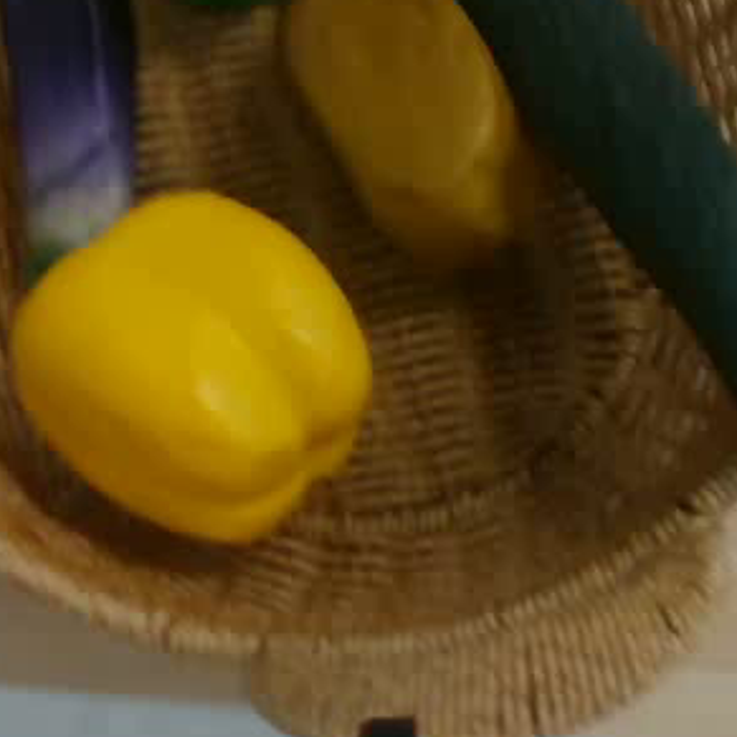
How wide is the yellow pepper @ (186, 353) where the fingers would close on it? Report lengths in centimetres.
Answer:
about 7.5 cm
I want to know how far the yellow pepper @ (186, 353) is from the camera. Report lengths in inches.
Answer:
about 13.6 in
